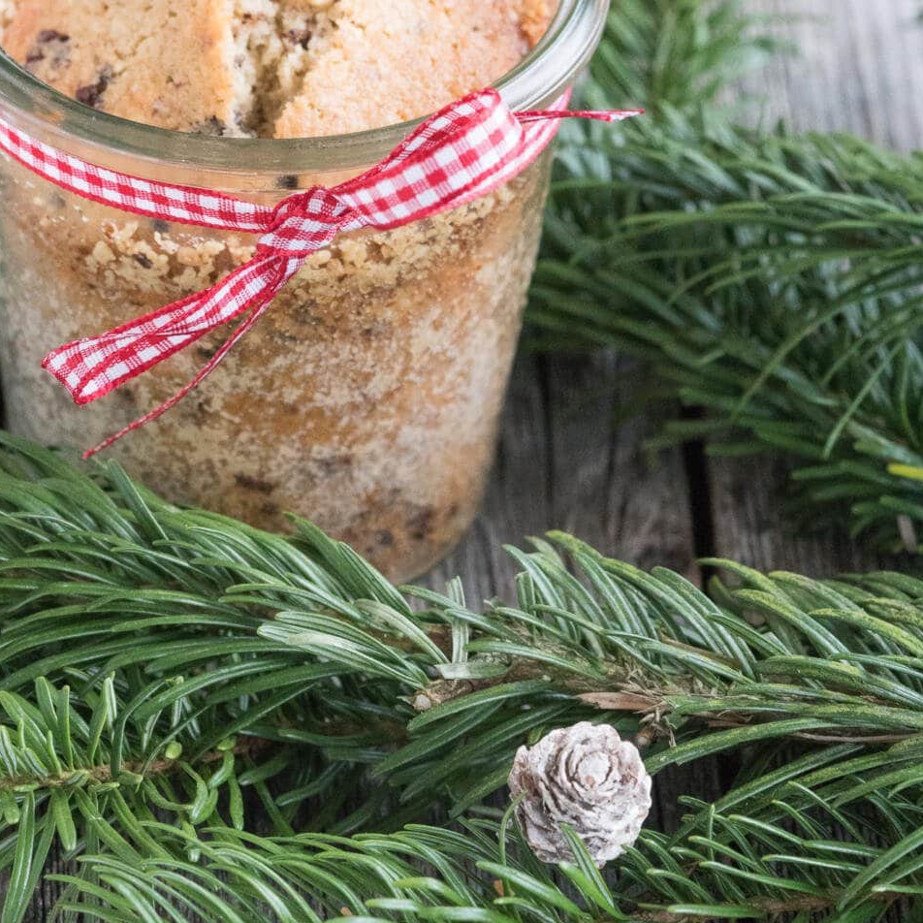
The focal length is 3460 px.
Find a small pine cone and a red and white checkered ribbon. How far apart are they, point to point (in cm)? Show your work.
Small pine cone: at (581, 791), depth ≈ 39.8 cm
Red and white checkered ribbon: at (283, 224), depth ≈ 40.7 cm
Offset in the image plane ≈ 7.3 cm
Depth offset = 40.7 − 39.8 = 0.9 cm
Total distance = √(offset in the image plane² + depth offset²) = √(7.3² + 0.9²) = 7.4 cm
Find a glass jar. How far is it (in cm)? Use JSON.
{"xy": [354, 309], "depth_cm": 42.2}
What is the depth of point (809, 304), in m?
0.463
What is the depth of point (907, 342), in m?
0.454
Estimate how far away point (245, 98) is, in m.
0.430
